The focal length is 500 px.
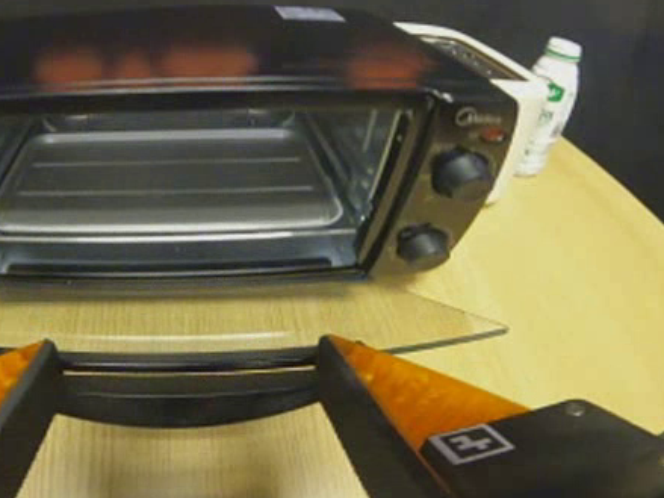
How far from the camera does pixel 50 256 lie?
30.8 cm

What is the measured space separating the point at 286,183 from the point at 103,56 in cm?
17.6

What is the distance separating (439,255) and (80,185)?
27.0 cm

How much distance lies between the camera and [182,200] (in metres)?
0.341

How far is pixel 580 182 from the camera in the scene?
60.8 cm

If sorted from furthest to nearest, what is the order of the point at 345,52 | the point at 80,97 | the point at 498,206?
1. the point at 498,206
2. the point at 345,52
3. the point at 80,97

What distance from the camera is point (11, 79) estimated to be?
21.4 cm

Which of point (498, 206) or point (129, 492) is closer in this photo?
point (129, 492)

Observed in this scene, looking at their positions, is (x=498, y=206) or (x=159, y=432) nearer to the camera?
(x=159, y=432)

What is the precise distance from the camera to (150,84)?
0.735 ft

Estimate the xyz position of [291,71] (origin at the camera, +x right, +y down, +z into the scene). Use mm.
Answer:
(-19, -113, 261)

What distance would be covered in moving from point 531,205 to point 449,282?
195mm

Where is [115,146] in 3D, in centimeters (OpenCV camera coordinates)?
(-18.5, -10.1, 39.0)

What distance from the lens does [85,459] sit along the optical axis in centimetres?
24.1

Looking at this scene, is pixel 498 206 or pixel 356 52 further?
pixel 498 206

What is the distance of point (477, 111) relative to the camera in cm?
26.9

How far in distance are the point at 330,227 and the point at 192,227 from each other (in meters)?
0.094

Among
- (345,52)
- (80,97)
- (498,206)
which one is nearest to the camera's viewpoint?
(80,97)

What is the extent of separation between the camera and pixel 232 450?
0.271 metres

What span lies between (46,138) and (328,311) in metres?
0.306

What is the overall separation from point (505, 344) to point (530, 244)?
0.495 ft

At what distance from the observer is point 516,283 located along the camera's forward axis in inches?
17.06

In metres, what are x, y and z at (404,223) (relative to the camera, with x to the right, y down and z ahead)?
(0.049, -0.018, 0.327)
